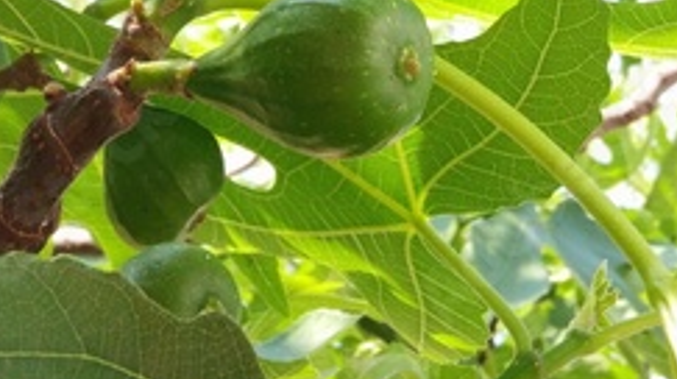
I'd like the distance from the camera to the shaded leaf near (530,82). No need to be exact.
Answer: 24in
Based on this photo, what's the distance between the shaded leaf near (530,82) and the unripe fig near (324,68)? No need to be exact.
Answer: 4in
